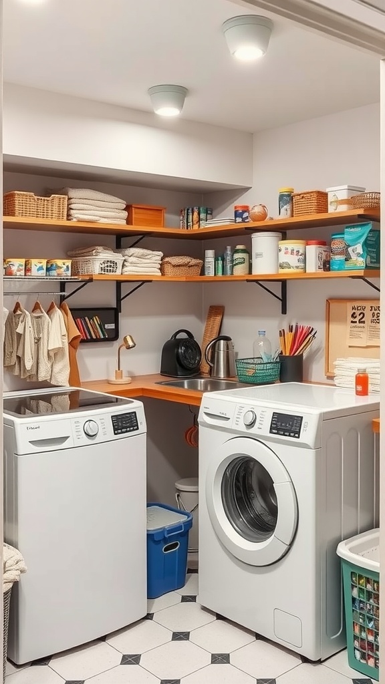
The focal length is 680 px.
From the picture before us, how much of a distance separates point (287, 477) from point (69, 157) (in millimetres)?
1828

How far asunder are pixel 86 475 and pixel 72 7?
5.84 ft

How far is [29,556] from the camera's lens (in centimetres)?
269

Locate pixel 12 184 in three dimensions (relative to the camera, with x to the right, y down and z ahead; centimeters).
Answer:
(-96, -84, 362)

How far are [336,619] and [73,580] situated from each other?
43.4 inches

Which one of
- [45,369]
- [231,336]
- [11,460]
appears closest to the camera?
[11,460]

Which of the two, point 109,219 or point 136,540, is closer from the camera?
point 136,540

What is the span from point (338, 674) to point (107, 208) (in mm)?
2468

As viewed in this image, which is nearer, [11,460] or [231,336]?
[11,460]

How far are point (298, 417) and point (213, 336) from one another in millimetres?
1702

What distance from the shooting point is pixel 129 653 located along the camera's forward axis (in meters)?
2.83

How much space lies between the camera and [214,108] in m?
3.52

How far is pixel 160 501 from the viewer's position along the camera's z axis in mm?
4328

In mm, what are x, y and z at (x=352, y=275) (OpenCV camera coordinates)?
(751, -312, 3195)

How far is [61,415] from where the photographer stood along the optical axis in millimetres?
2824

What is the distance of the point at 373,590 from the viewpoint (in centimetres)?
264

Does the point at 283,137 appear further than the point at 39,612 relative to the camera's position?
Yes

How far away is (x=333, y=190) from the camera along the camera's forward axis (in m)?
3.28

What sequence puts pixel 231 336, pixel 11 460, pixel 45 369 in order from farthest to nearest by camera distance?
pixel 231 336, pixel 45 369, pixel 11 460

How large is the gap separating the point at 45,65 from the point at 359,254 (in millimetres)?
1633

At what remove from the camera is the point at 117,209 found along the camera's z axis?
3699mm

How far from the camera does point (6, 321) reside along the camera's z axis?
11.4ft

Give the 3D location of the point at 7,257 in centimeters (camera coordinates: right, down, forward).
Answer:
(-96, -44, 352)
